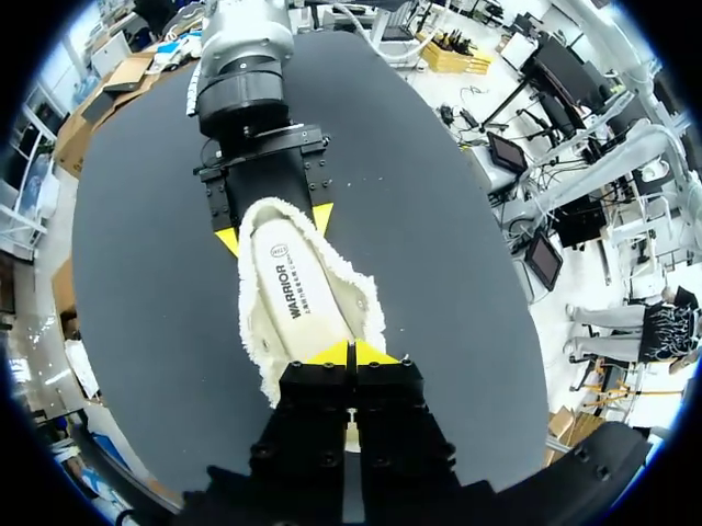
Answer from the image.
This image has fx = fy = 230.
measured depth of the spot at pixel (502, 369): 250mm
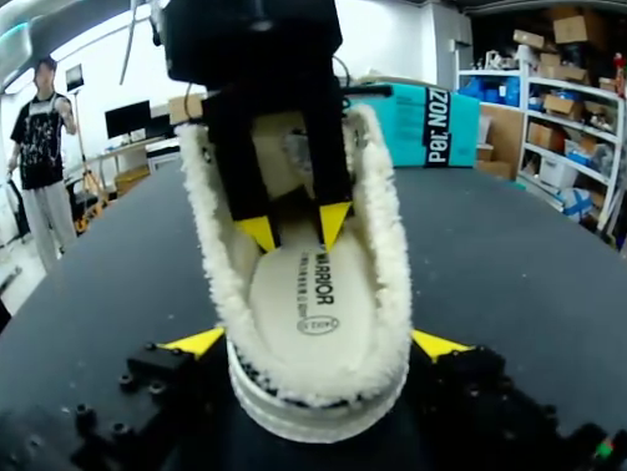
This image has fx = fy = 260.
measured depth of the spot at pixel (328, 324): 102mm
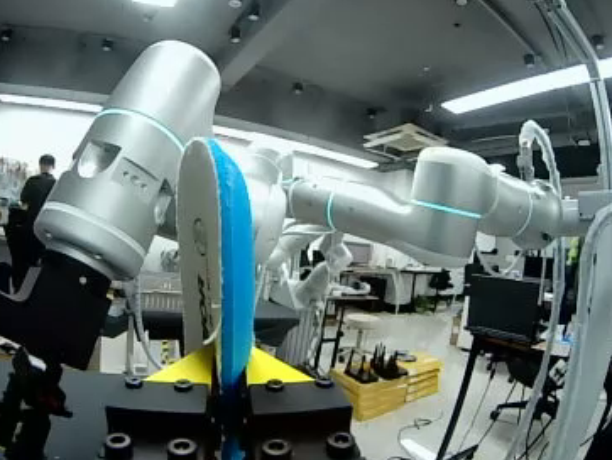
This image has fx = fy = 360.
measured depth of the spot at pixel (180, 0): 2898mm
